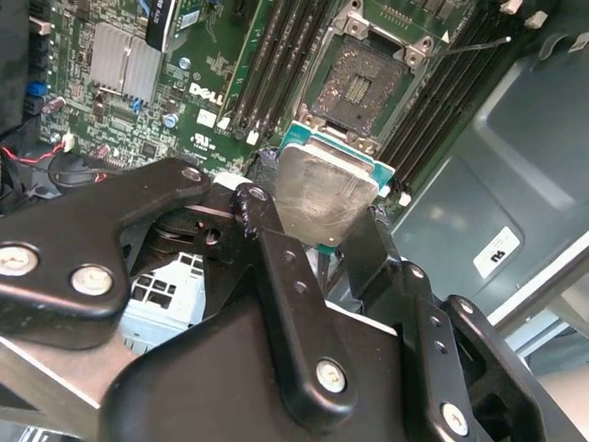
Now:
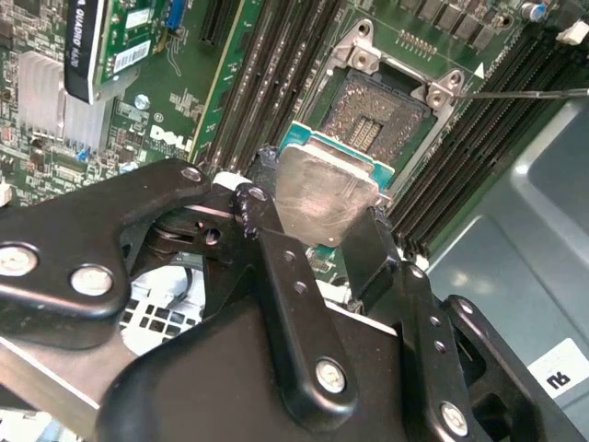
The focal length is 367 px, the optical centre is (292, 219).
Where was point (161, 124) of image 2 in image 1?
[198, 82]
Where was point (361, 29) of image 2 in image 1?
[354, 4]
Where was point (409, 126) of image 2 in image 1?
[392, 82]
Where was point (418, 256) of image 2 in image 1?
[402, 193]
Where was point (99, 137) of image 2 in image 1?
[151, 91]
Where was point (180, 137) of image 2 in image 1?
[213, 93]
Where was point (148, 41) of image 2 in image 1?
[198, 11]
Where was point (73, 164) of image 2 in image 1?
[126, 116]
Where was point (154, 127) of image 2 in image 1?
[192, 84]
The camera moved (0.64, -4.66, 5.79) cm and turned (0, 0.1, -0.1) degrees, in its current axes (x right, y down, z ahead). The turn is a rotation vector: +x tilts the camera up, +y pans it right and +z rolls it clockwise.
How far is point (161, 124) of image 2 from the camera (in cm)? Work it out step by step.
In image 1: (198, 82)
Lens distortion: small
With the camera's turn undone = (198, 82) rotated by (0, -0.1, 0.1) degrees = (198, 82)
Disparity in y = 82 - 124 = -42 px
Pixels from centre = 82 - 219 = -137 px
Depth = (focal length × move down - pixels from centre × move ahead) / disparity = (367 × (-4.66) - (-137) × 5.79) / (-42) = (-1710.22 - (-793.23)) / (-42) = -916.99 / (-42) = 21.8 cm
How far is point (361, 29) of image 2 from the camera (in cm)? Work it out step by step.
In image 1: (354, 4)
Lens distortion: small
With the camera's turn undone = (354, 4) rotated by (0, -0.1, 0.1) degrees = (354, 4)
Disparity in y = 4 - 29 = -25 px
Pixels from centre = 4 - 219 = -215 px
Depth = (focal length × move down - pixels from centre × move ahead) / disparity = (367 × (-4.66) - (-215) × 5.79) / (-25) = (-1710.22 - (-1244.85)) / (-25) = -465.37 / (-25) = 18.6 cm
